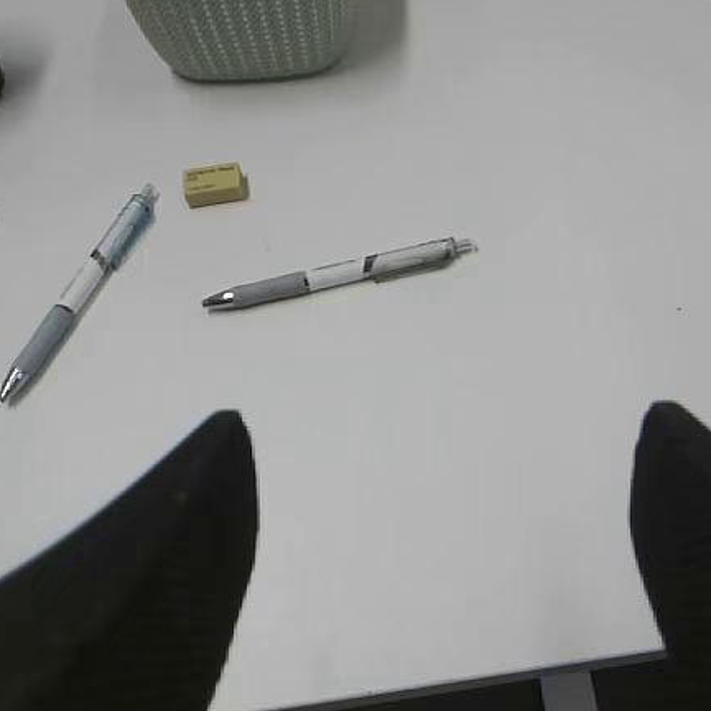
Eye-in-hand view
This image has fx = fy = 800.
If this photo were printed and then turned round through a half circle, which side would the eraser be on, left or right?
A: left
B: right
B
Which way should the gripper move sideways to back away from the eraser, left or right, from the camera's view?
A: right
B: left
A
